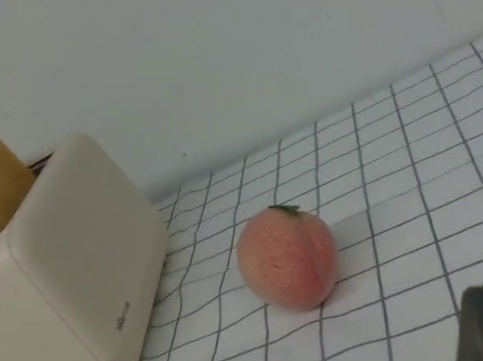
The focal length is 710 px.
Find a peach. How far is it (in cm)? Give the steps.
Pixel: (286, 248)
Edges: (241, 233), (335, 280)
Size in the image = √((335 − 241)² + (280 − 233)²) = 105 px
Physical size ≈ 7.5 cm
Distance = focal length × physical size / size in the image = 710 × 7.5 / 105 = 50.7 cm
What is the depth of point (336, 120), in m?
0.793
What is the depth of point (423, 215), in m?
0.553
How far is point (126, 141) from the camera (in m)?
0.868
